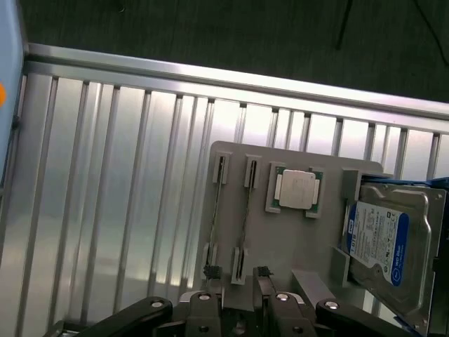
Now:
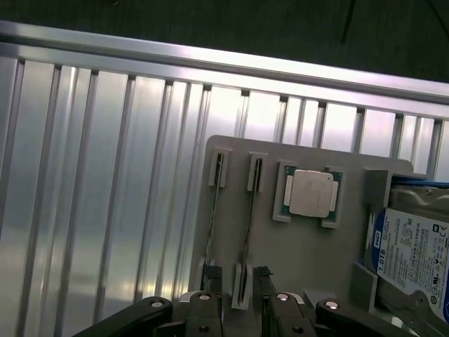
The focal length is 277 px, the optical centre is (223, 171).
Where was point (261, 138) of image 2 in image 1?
[256, 143]
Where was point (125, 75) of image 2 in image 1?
[143, 90]
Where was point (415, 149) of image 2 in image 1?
[385, 152]
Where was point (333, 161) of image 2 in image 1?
[316, 162]
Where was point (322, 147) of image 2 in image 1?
[307, 150]
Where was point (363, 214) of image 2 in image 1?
[341, 207]
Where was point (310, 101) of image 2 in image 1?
[297, 112]
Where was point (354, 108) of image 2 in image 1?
[334, 118]
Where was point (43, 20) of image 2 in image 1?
[52, 26]
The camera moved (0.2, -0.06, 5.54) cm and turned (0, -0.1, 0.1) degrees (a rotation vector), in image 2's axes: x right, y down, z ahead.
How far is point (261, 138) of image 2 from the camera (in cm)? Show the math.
In image 1: (256, 143)
Lens distortion: small
Corrected for the turn = (256, 143) rotated by (0, 0.1, -0.1) degrees = (256, 143)
Parallax in x = 256 - 261 = -5 px, too small to triangulate
Depth ≈ 28.2 cm
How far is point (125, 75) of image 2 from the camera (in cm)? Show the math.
In image 1: (143, 90)
Lens distortion: small
Corrected for the turn = (143, 90) rotated by (0, 0.1, -0.1) degrees = (143, 90)
Parallax in x = 143 - 125 = 18 px
Pixels from centre = 143 - 223 = -80 px
Depth = (focal length * move right - pixels from centre * move ahead) / parallax = (277 * 0.2 - (-80) * 5.54) / 18 = (55.4 - (-443.2)) / 18 = 498.6 / 18 = 27.7 cm
